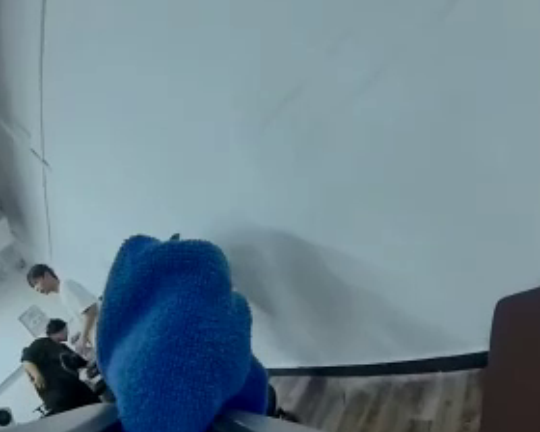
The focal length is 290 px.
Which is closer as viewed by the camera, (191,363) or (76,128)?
(191,363)

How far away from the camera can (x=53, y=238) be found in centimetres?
229.7

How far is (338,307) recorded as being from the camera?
3.667ft

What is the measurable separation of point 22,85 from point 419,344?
2315 mm

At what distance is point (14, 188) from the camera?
215.2cm

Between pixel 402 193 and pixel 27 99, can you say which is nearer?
pixel 402 193

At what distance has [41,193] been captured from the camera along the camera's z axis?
188.8 cm

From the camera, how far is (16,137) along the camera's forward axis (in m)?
1.617

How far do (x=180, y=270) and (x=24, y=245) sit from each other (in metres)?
4.590

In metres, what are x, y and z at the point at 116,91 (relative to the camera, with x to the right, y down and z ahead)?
(-0.570, -0.524, 1.039)

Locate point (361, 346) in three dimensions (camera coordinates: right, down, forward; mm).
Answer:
(397, 508, 1157)

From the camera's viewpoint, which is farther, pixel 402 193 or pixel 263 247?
pixel 263 247

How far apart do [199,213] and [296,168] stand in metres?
0.490

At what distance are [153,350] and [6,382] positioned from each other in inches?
214.83

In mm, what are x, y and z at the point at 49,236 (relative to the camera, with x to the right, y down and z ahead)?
(-2167, 127, 2357)

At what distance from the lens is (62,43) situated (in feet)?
3.266

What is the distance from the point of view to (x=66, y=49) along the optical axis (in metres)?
1.008

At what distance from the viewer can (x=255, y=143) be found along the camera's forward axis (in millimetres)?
922

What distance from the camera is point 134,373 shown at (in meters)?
0.074

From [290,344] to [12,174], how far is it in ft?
8.921

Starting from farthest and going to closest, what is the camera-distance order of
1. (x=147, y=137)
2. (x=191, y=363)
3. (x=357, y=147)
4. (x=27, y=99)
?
(x=27, y=99)
(x=147, y=137)
(x=357, y=147)
(x=191, y=363)

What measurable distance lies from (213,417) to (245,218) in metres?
1.031

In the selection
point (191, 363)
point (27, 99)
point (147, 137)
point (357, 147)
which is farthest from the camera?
point (27, 99)
